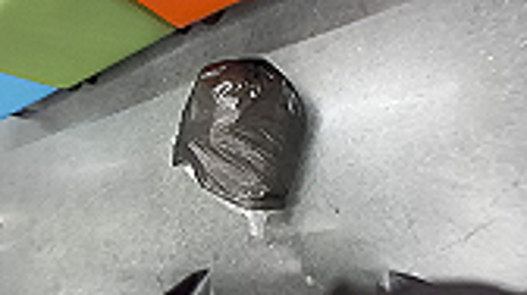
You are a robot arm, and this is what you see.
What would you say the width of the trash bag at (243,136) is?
About 27.2 cm.
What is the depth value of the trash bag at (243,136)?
Around 58.4 cm.
